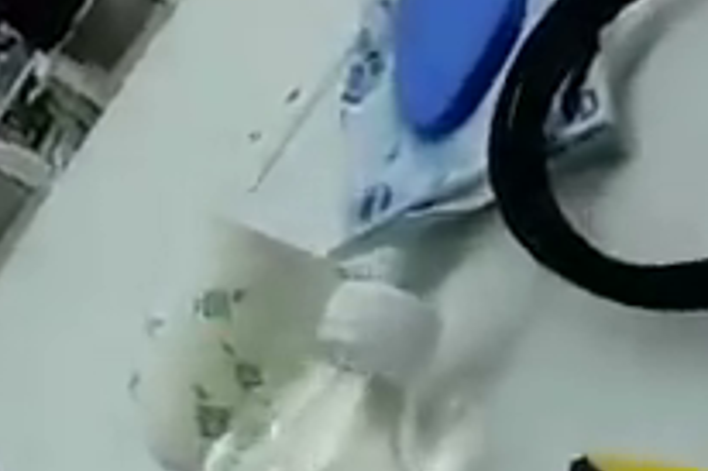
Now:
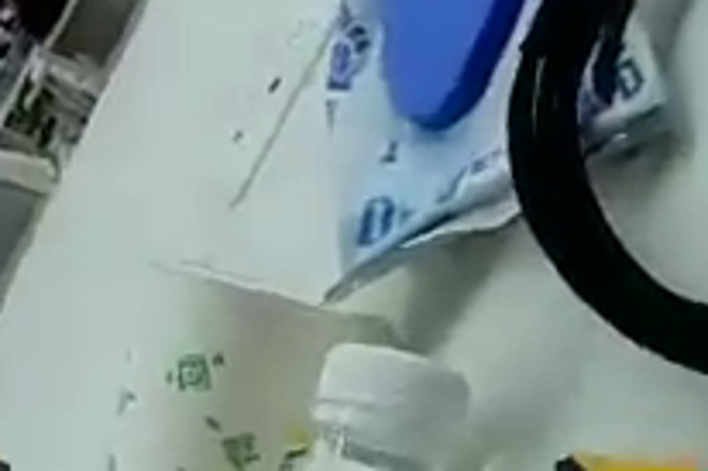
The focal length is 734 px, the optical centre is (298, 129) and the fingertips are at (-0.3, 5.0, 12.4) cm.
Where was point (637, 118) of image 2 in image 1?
[590, 132]
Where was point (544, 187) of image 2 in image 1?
[513, 180]
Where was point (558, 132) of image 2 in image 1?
[528, 141]
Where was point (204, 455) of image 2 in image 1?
[218, 375]
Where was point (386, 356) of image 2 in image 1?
[382, 291]
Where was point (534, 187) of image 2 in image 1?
[505, 179]
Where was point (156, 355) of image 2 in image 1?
[184, 289]
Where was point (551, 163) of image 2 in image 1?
[520, 163]
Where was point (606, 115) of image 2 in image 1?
[567, 129]
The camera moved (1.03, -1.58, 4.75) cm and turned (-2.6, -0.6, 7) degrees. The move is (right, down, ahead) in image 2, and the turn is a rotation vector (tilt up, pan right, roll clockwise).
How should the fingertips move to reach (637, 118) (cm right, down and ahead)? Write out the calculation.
Match in image 1: (590, 132)
Lens distortion: large, but it has little effect on this depth
Corrected for the turn = (590, 132) rotated by (2.6, 0.6, -7) degrees = (596, 62)
Shift in y = 62 − 118 = -56 px
Pixels from centre = 62 − 129 = -67 px
Depth = (focal length × move down − pixels from centre × move ahead) ÷ shift = (734 × (-1.58) − (-67) × 4.75) ÷ (-56) = (-1159.72 − (-318.25)) ÷ (-56) = -841.47 ÷ (-56) = 15.0 cm
Right of the camera ≈ 7.5 cm
Down from the camera ≈ -0.3 cm
Offset = (right, down, depth) − fingertips = (7.5, -0.3, 15.0) − (-0.3, 5.0, 12.4) = (7.8, -5.3, 2.6) cm
Would closing now pinch that exact spot? no
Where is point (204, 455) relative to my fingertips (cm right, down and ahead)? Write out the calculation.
Match in image 1: (218, 375)
Lens distortion: too large to triangulate
Depth ≈ 17.7 cm
Right of the camera ≈ -2.5 cm
Down from the camera ≈ 8.5 cm
Offset = (right, down, depth) − fingertips = (-2.5, 8.5, 17.7) − (-0.3, 5.0, 12.4) = (-2.2, 3.5, 5.3) cm
Would closing now pinch that exact spot? no
